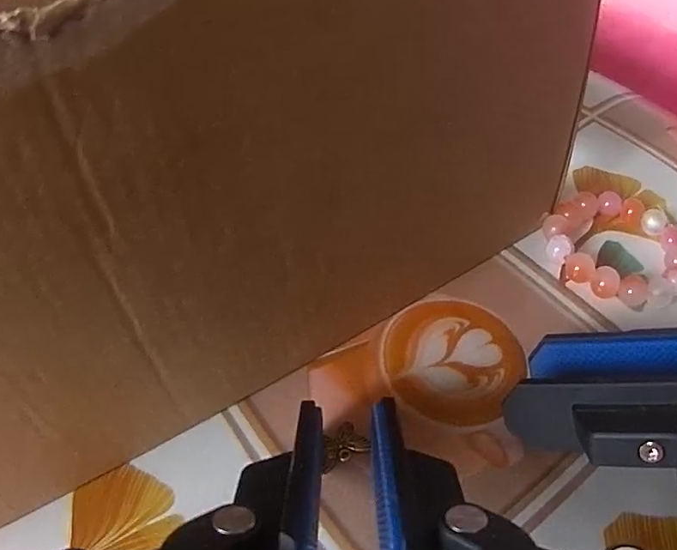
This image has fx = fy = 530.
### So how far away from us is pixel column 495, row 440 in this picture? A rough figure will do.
12 cm.

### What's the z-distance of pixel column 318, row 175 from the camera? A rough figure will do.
10 cm.

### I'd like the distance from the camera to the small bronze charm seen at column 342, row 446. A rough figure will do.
12 cm.

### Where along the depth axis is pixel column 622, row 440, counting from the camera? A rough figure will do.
9 cm.

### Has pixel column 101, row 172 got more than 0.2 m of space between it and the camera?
No.

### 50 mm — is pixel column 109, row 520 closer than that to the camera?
No.

